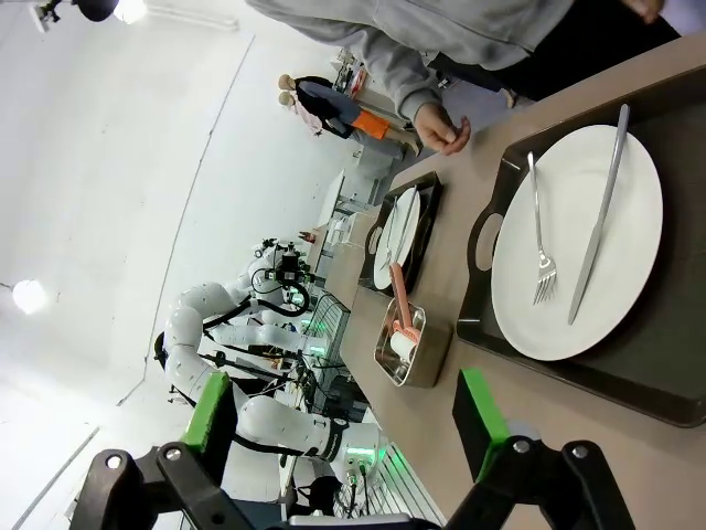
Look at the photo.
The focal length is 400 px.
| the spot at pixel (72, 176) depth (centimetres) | 366.2 |
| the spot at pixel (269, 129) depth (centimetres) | 438.1 |
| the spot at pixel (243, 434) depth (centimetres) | 94.6 |
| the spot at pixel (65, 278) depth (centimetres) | 380.8 |
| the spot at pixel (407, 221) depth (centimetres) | 91.8 |
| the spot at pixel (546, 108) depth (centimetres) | 50.3 |
